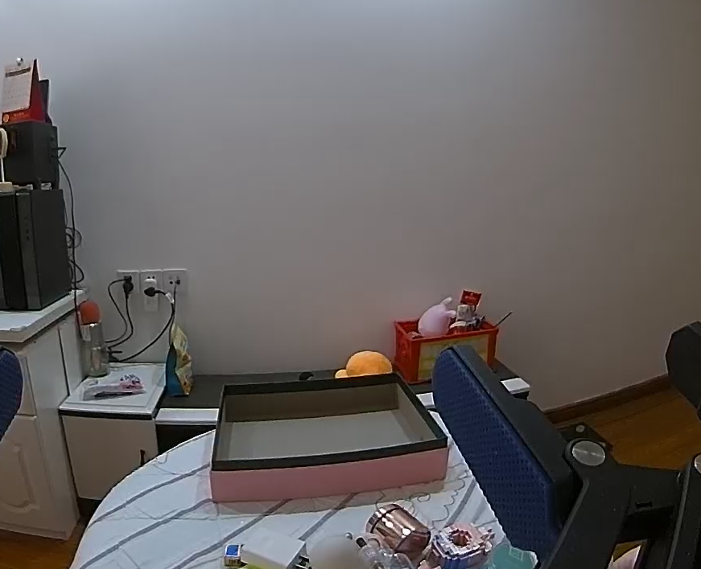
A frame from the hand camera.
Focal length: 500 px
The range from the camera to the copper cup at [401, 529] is 44 centimeters.
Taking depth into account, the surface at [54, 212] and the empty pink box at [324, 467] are 129 centimeters apart.
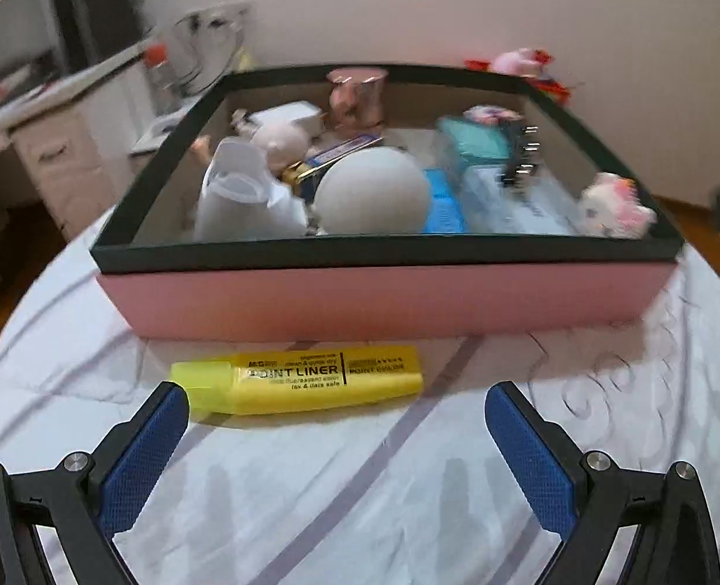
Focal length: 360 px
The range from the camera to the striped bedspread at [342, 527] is 11 centimeters.
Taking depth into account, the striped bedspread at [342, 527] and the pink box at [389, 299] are 8 centimeters apart.
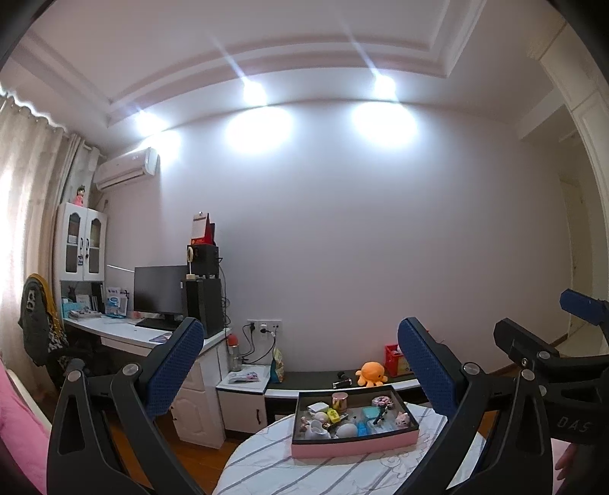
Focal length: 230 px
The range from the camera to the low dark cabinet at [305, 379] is 138 centimeters.
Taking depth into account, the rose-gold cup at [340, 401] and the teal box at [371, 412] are 10 centimeters apart.
